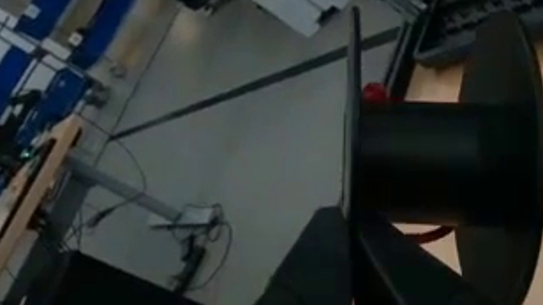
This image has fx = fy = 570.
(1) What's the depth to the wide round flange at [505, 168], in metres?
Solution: Roughly 0.125 m from the viewpoint.
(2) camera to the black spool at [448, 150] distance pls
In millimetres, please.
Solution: I'd say 128 mm.
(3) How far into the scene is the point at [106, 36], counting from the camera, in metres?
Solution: I'd say 4.771 m.
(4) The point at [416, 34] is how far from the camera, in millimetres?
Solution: 548 mm, roughly.
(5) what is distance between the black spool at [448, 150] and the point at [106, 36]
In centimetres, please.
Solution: That's roughly 494.1 cm.
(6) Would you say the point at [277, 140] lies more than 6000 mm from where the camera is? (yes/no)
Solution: no
